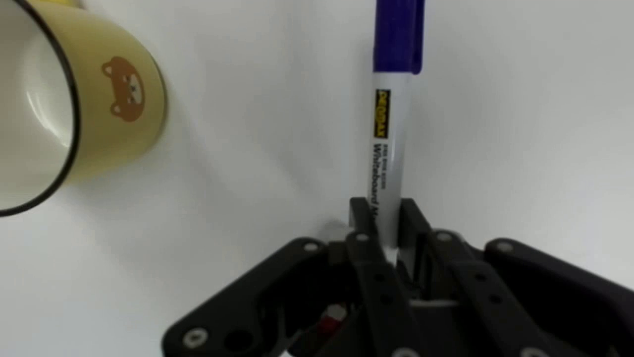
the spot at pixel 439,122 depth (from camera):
21.3 cm
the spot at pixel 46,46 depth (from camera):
20.9 cm
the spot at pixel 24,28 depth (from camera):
19.6 cm
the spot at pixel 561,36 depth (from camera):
19.7 cm
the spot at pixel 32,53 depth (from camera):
20.7 cm
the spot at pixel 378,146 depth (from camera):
14.8 cm
